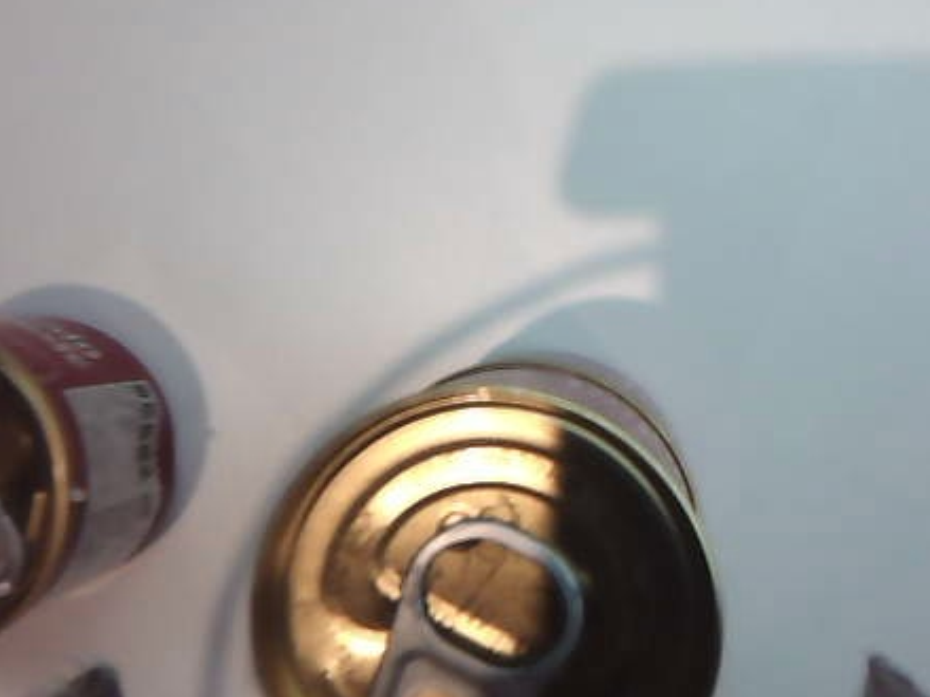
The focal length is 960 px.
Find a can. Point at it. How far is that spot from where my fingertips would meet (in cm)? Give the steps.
Where the fingertips would meet: pixel (493, 666), depth ≈ 9.6 cm
Can: pixel (489, 613), depth ≈ 11.2 cm
Ahead = object depth - fingertip depth = 11.2 - 9.6 = 1.6 cm
Right of the fingertips ≈ -0.2 cm
Down from the fingertips ≈ 0.0 cm
Straight-line distance = sqrt(ahead^2 + right^2 + down^2) = sqrt(1.6^2 + (-0.2)^2 + 0.0^2) = 1.6 cm
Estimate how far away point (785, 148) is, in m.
0.178
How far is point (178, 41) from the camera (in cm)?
18.5
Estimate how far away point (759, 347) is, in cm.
17.9
